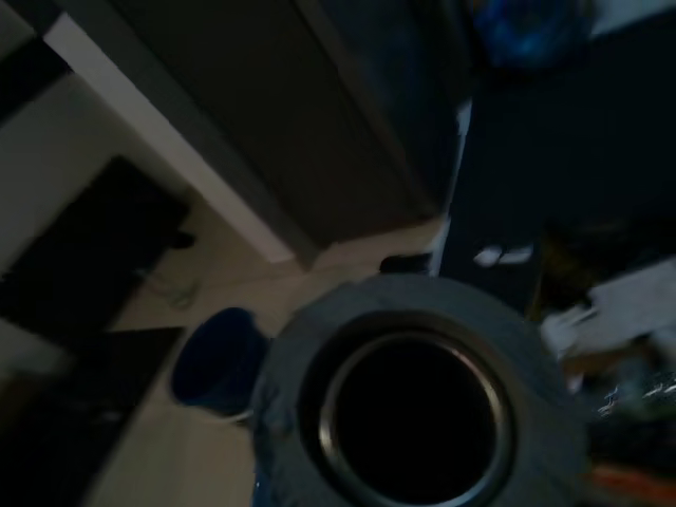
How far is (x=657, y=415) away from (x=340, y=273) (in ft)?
2.907

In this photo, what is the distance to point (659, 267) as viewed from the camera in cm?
62.0

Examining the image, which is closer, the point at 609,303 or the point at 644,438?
the point at 644,438

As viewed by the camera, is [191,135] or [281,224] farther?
[281,224]

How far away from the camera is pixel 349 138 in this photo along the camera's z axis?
3.541ft

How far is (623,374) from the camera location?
58.5 centimetres

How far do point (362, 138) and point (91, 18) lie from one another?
2.187 feet

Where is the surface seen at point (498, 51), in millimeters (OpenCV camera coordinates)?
(537, -669, 1428)

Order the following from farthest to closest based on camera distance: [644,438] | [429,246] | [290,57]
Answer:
[429,246] > [290,57] > [644,438]

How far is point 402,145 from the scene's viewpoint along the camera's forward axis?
1064 millimetres

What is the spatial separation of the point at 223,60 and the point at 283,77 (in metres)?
0.150

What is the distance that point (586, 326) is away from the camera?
2.153 ft

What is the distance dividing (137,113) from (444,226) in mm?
856

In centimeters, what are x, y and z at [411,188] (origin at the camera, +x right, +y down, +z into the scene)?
(19.8, -16.6, 115.3)

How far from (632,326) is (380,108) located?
674 mm

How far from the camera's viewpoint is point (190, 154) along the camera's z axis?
113.5 centimetres

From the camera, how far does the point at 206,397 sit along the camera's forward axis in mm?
897

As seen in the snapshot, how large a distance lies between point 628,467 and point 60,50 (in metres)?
1.323

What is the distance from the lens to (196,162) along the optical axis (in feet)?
3.767

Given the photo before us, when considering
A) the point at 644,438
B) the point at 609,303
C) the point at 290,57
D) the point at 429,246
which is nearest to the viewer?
the point at 644,438

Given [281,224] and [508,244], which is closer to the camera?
[508,244]

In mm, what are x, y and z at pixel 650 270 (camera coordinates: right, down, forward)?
(458, 30, 625)

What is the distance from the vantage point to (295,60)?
958mm
